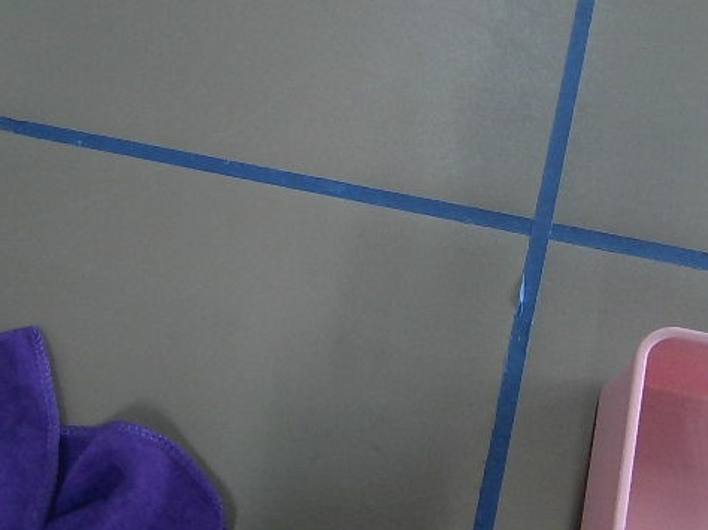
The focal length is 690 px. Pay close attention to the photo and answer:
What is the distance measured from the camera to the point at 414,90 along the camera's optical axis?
1.403 feet

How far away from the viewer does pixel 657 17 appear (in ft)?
1.38

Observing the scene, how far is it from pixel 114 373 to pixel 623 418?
278 mm

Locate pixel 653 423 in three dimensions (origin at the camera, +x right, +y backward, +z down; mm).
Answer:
(156, -358, 82)

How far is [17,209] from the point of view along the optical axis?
43.9cm

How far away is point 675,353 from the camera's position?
291mm

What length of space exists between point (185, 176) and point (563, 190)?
22.9 centimetres

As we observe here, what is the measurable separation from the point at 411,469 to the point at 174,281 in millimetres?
176

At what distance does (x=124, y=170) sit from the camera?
437 mm

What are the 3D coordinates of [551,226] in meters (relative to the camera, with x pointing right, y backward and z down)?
(0.114, -0.395, -0.022)

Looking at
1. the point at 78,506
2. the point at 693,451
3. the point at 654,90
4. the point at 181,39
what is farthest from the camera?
the point at 181,39

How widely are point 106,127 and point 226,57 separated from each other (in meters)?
0.09

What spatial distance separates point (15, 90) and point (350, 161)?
23.3cm

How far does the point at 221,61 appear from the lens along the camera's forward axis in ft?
1.47

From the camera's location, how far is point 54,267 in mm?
426

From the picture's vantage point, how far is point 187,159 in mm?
434

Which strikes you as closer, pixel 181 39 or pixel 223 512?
pixel 223 512

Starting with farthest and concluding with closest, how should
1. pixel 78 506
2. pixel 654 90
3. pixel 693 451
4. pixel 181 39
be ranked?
1. pixel 181 39
2. pixel 654 90
3. pixel 78 506
4. pixel 693 451

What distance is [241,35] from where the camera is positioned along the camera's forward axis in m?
0.45

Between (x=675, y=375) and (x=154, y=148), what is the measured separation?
0.33 m

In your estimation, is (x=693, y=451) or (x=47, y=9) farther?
(x=47, y=9)

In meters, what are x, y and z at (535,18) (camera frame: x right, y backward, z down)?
(0.114, -0.430, -0.155)

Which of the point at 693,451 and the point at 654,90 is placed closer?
the point at 693,451
